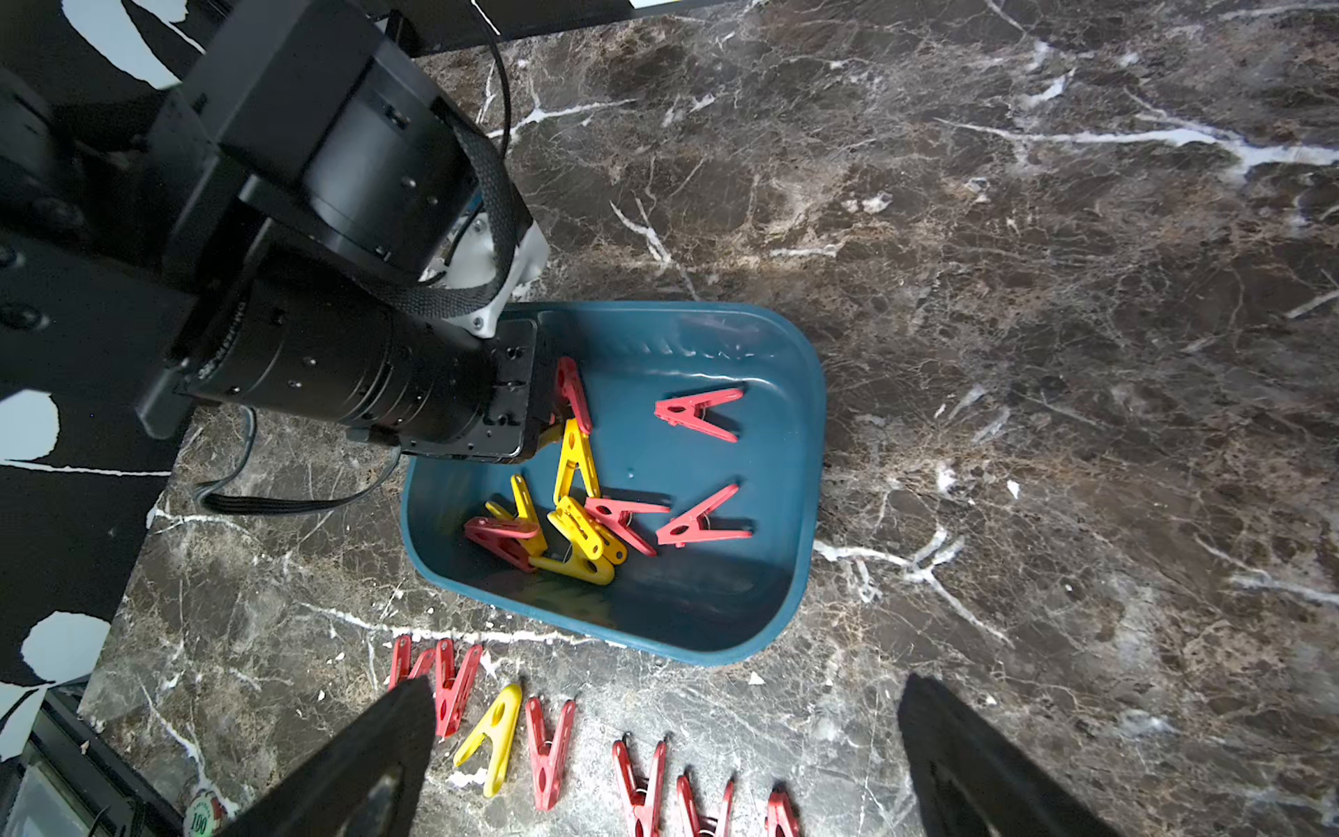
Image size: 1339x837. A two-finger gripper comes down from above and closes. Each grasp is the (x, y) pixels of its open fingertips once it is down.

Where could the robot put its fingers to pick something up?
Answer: [[474, 706], [529, 778]]

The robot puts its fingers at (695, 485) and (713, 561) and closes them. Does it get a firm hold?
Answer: Yes

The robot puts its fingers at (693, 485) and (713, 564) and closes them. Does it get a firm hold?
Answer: Yes

